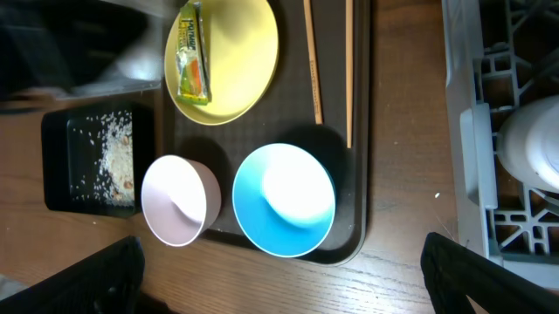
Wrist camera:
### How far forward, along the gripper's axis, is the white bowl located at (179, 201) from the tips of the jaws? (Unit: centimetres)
27.3 cm.

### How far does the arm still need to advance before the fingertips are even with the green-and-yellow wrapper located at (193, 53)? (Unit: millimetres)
336 mm.

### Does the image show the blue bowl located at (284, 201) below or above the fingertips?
Above.

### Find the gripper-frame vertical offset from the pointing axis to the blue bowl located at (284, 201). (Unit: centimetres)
Down by 12.0 cm.

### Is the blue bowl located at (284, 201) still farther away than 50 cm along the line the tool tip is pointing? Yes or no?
No.

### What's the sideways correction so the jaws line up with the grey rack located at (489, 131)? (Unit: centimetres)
Right by 13.0 cm.

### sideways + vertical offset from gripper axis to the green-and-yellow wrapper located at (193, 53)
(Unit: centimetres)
Left by 11.6 cm / up by 3.8 cm.

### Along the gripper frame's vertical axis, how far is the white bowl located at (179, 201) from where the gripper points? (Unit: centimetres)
Down by 15.9 cm.

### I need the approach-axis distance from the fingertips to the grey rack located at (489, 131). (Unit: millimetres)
92 mm.

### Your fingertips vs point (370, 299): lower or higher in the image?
Higher.

